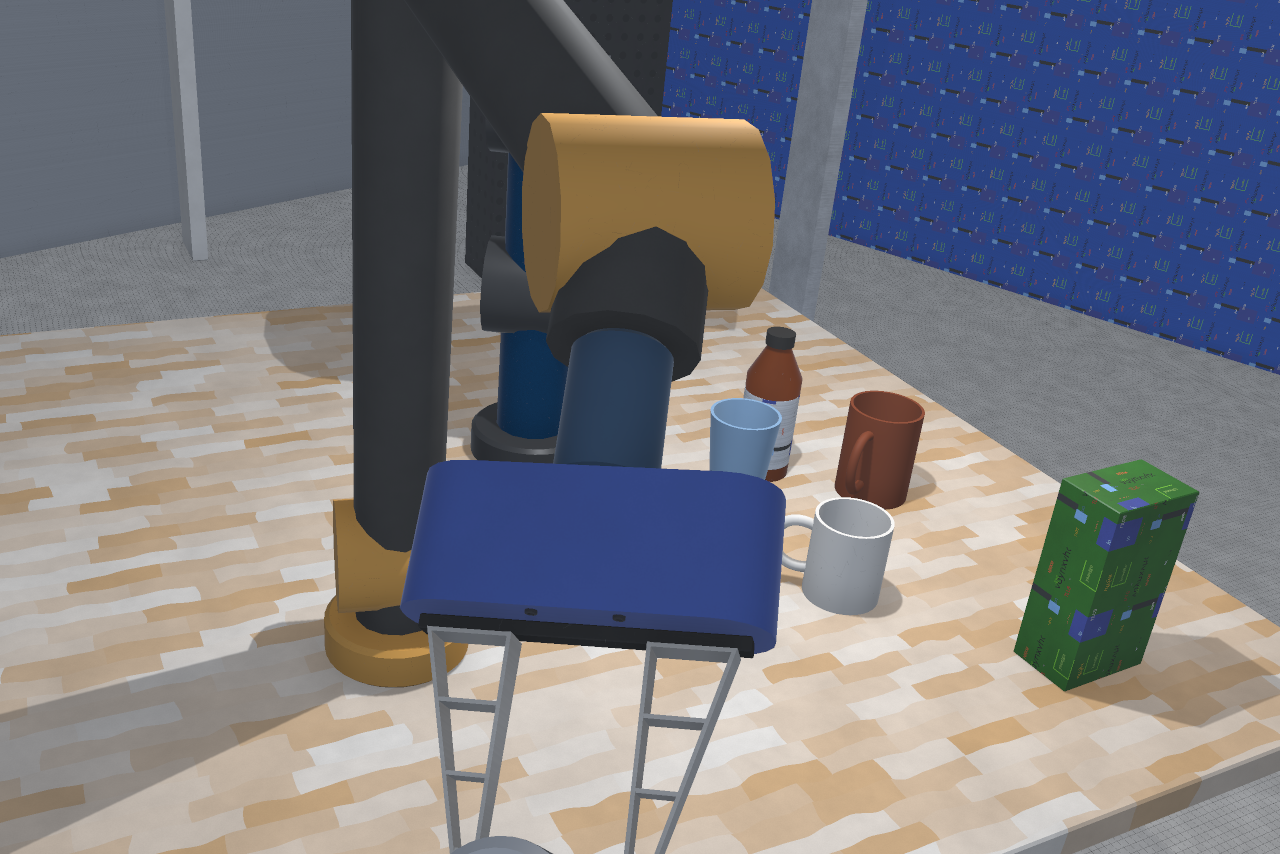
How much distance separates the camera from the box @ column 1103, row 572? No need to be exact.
Depth: 97 centimetres.
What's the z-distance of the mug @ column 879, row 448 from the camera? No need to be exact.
It's about 124 centimetres away.
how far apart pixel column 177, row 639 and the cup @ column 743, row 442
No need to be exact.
Approximately 53 centimetres.
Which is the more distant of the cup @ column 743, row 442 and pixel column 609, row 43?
My answer is pixel column 609, row 43.
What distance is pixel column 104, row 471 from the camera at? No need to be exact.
Around 120 centimetres.
